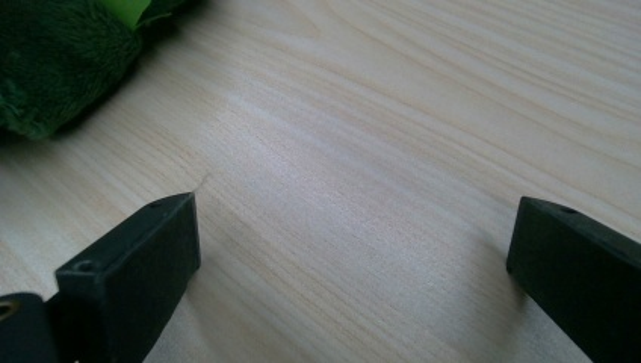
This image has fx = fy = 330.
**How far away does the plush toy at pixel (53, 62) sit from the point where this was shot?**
4.1 inches

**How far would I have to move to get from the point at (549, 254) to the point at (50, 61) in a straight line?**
5.9 inches

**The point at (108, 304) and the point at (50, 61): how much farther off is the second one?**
2.1 inches

